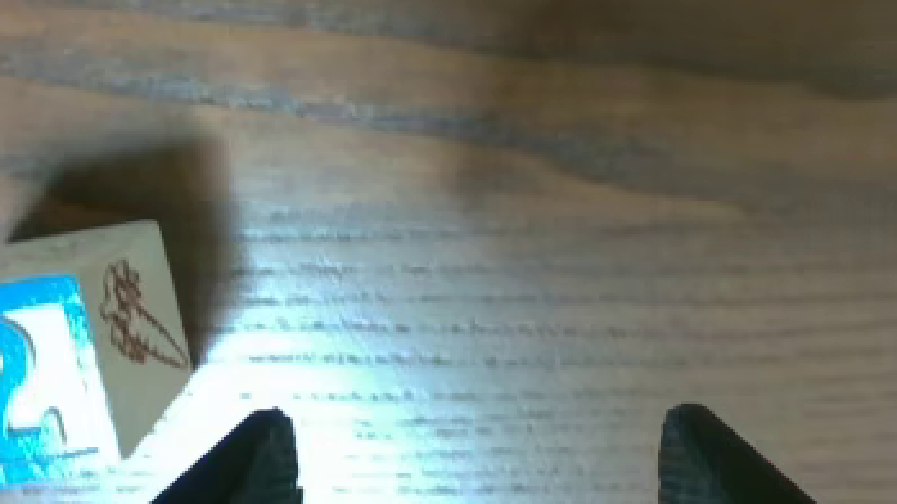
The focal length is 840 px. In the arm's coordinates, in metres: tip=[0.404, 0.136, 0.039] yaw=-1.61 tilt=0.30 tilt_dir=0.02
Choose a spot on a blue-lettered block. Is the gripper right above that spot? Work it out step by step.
Blue-lettered block: pixel (39, 353)
Spot straight below the gripper: (474, 330)
Offset right in the picture ≈ -0.059 m
Offset up in the picture ≈ 0.006 m (as if seen from straight overhead; perspective puts the point's pixel below the landing spot)
Picture right, in the arm's axes = (cos(yaw), sin(yaw)) = (cos(-1.61), sin(-1.61)) = (-0.039, -0.999)
Picture up, in the arm's axes = (-sin(yaw), cos(yaw)) = (0.999, -0.039)
Move = offset right * picture right + offset up * picture up = -0.059 * (-0.039, -0.999) + 0.006 * (0.999, -0.039) = (0.008, 0.059) m
Target = tip + move = (0.404, 0.136) + (0.008, 0.059) = (0.412, 0.195) m
Length of the move = sqrt(0.008^2 + 0.059^2) = 0.060 m
Lined up (within 0.02 m)? 0.060 >= 0.02, so no
